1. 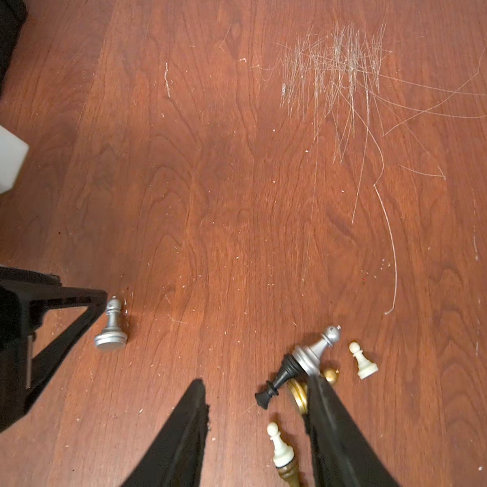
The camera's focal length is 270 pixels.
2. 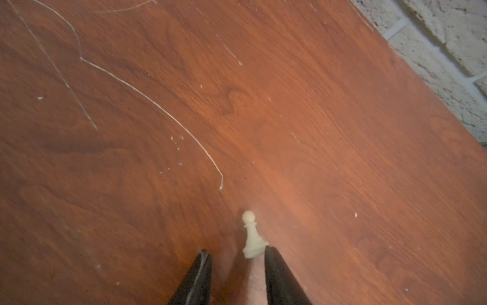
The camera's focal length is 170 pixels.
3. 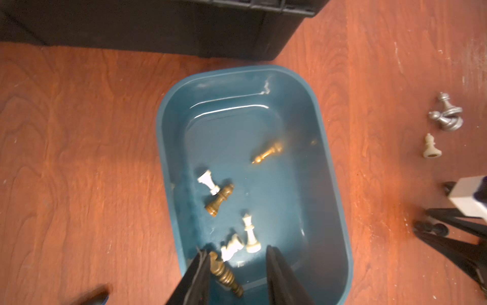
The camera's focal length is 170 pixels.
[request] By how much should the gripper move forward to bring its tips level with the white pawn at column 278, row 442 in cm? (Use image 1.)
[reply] approx. 5.4 cm
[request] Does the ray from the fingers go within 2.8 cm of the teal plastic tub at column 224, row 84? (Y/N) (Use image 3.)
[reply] N
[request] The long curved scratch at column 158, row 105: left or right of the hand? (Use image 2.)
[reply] left
